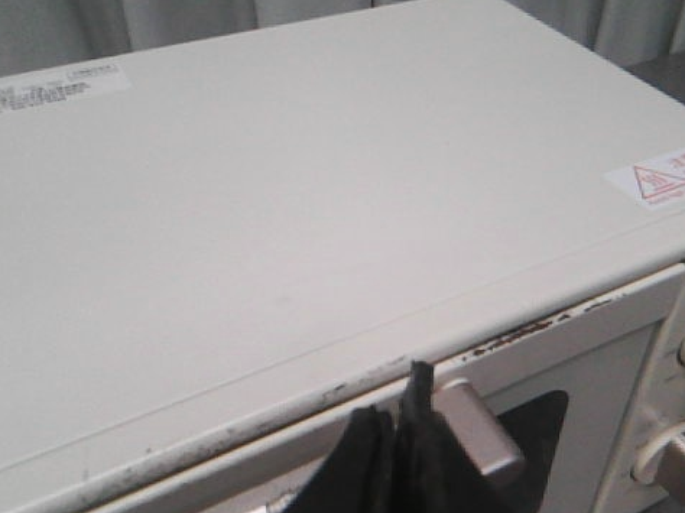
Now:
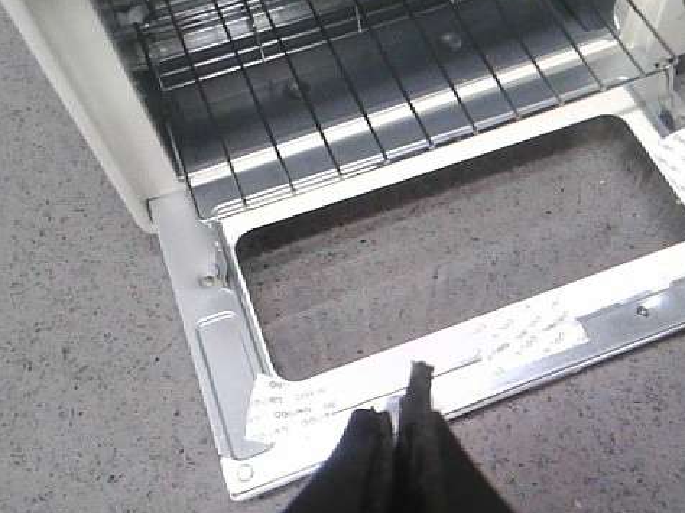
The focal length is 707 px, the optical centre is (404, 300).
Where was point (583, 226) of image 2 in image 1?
out of view
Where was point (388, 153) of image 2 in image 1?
out of view
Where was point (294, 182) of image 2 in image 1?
out of view
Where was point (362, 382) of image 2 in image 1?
out of view
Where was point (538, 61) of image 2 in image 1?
out of view
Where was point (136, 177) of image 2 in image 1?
out of view
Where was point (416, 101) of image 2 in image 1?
out of view
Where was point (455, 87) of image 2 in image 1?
out of view
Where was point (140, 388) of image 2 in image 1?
out of view
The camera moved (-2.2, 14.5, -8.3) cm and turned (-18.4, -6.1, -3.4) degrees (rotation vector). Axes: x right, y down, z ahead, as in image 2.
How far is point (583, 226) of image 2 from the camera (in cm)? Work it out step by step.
Same point in image 1: out of view, so can't triangulate
Estimated depth: about 40.0 cm
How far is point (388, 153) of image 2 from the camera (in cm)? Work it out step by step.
Same point in image 1: out of view, so can't triangulate
Estimated depth: about 37.6 cm
